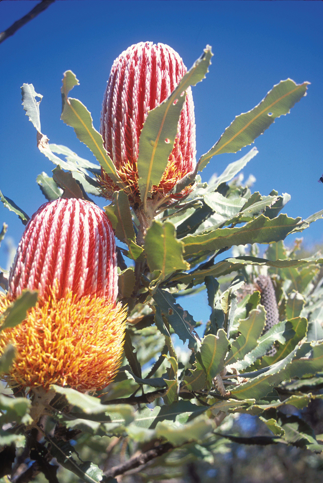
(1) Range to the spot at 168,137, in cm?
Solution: Roughly 37.1 centimeters.
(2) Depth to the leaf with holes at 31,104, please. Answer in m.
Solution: Roughly 0.416 meters.
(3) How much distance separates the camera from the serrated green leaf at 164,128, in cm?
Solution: Roughly 36.8 centimeters.
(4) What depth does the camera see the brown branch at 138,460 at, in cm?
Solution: Roughly 45.0 centimeters.
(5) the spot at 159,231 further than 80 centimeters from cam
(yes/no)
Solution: No.
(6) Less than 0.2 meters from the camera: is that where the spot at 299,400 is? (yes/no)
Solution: No.
